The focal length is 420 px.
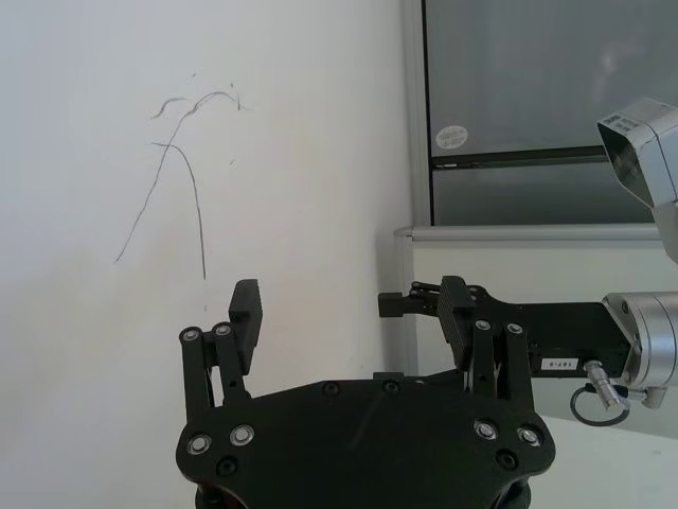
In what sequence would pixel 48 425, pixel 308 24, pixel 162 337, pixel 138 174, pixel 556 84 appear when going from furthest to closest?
pixel 556 84 → pixel 308 24 → pixel 162 337 → pixel 138 174 → pixel 48 425

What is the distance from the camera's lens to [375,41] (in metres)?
0.74

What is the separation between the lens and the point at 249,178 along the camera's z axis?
1.294ft

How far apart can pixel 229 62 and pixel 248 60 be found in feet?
0.10

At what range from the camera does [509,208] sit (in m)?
1.06

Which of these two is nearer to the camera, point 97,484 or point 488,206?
point 97,484

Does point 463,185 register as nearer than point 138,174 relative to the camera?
No

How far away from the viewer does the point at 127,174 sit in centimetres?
27.6

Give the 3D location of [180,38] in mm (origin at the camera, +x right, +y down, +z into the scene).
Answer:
(-113, -156, 297)

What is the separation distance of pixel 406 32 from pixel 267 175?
0.69 m

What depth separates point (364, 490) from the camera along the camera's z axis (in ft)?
0.34

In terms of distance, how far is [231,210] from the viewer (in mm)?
375

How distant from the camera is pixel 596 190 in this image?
983 millimetres

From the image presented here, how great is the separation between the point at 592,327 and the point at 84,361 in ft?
1.04

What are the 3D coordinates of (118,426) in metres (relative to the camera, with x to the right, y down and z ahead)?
(-0.152, 0.118, 0.286)

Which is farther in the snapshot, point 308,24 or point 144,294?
point 308,24

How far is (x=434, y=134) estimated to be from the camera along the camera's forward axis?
105.8cm

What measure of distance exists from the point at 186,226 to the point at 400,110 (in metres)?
0.73

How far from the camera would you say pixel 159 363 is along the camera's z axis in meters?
0.33

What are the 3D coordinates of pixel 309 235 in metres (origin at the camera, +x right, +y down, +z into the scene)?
(-0.035, -0.025, 0.522)

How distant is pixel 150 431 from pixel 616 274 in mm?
744

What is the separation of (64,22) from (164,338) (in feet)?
0.72

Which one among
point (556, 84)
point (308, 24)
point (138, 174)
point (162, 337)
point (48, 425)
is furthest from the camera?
point (556, 84)
